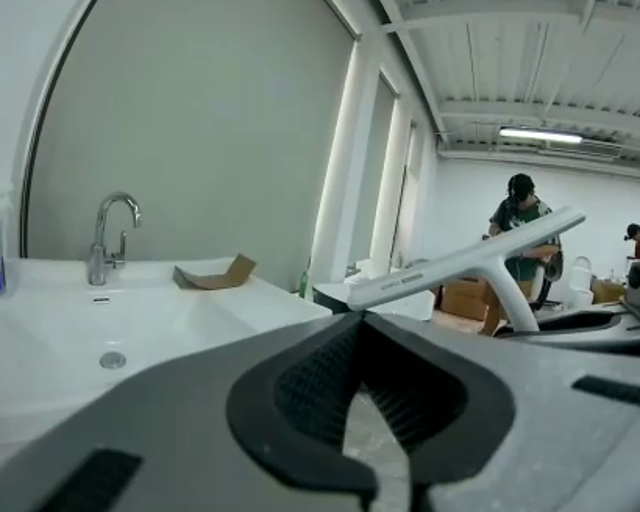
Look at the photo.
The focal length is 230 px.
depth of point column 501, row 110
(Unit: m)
The depth is 2.070 m.
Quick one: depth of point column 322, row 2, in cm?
It's 101.9 cm away.
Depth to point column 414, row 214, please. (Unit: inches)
Close to 121.9 in.
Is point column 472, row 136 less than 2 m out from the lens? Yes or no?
no
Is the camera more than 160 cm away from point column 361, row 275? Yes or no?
yes
